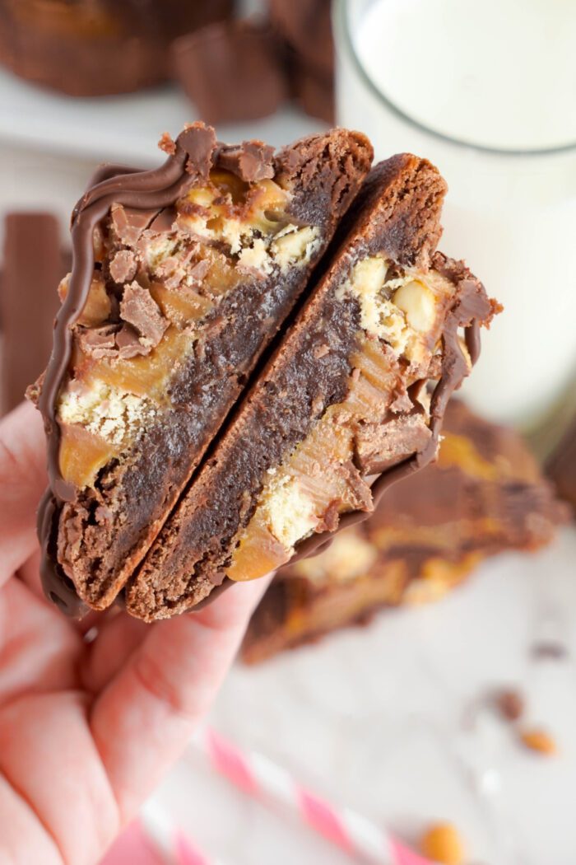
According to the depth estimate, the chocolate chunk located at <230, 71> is 13.6 inches from the camera.
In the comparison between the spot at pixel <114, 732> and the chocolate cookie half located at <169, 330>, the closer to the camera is the chocolate cookie half located at <169, 330>.
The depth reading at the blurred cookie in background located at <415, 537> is 12.7 inches.
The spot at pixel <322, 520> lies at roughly 8.7 inches from the camera.
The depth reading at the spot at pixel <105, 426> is 8.5 inches.
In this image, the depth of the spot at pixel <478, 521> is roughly 12.9 inches.
